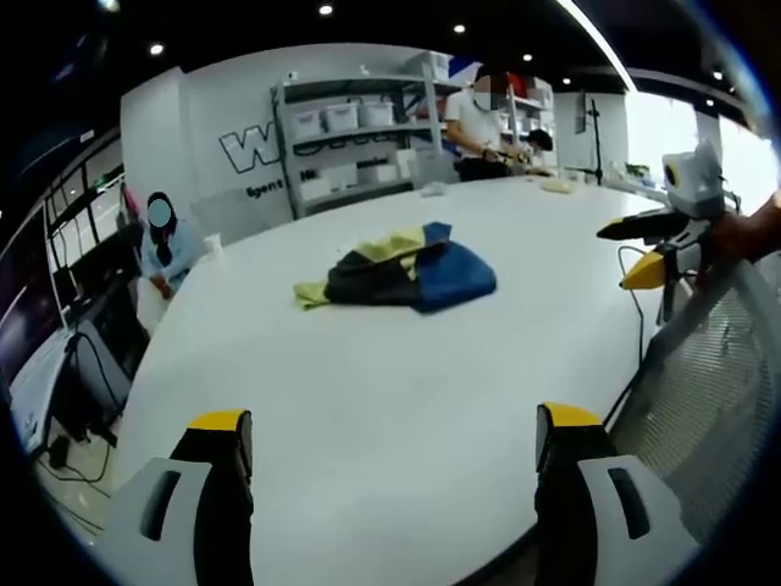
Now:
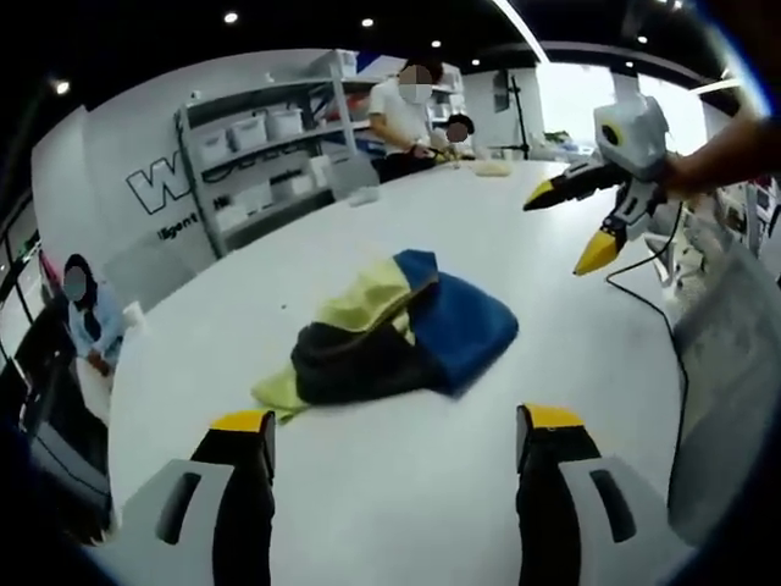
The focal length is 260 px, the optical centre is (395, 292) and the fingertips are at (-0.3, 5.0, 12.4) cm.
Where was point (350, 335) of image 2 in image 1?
[370, 262]
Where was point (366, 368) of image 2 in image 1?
[373, 284]
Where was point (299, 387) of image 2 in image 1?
[326, 290]
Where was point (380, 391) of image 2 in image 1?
[377, 301]
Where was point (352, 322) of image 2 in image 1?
[374, 255]
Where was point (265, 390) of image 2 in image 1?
[303, 287]
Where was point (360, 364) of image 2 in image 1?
[370, 282]
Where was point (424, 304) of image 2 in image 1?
[431, 256]
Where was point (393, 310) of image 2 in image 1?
[405, 253]
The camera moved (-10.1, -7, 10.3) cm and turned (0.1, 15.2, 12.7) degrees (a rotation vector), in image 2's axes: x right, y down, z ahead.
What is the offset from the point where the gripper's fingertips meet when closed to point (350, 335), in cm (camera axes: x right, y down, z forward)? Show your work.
Match in image 1: (370, 262)
Lens distortion: small
Without the rotation = (370, 262) rotated by (-0.1, -15.2, -12.7) degrees = (291, 275)
Parallax in y = 275 - 335 = -60 px
Pixels from centre = 275 - 292 = -17 px
Depth = (focal length * move down - pixels from centre * move ahead) / parallax = (260 * (-7) - (-17) * 10.3) / (-60) = (-1820 - (-175.1)) / (-60) = -1644.9 / (-60) = 27.4 cm
Right of the camera = (x - centre x) * depth / focal length = (350 - 395) * 27.4 / 260 = -4.7 cm
Down from the camera = (y - centre y) * depth / focal length = (335 - 292) * 27.4 / 260 = 4.5 cm
From the fingertips = (right, down, depth) - fingertips = (-4.7, 4.5, 27.4) - (-0.3, 5.0, 12.4) = (-4.4, -0.5, 15.0) cm
If I closed now, would that point be between the fingertips? no
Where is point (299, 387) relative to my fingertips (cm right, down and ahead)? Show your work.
Match in image 1: (326, 290)
Lens distortion: too large to triangulate
Depth: about 24.5 cm
Right of the camera: about -10.0 cm
Down from the camera: about 9.9 cm
From the fingertips = (right, down, depth) - fingertips = (-10.0, 9.9, 24.5) - (-0.3, 5.0, 12.4) = (-9.7, 4.9, 12.1) cm
If I closed now, would that point be between the fingertips? no
